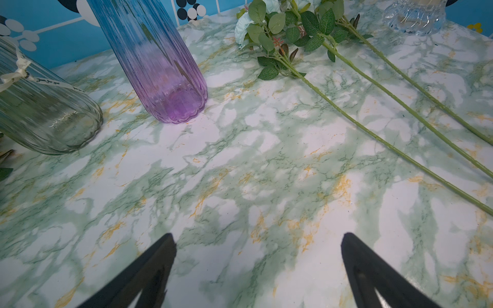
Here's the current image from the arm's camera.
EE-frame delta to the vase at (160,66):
13.1 cm to the left, 7.1 cm up, 19.5 cm forward
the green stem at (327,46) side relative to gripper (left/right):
Right
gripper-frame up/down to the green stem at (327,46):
9.6 cm up
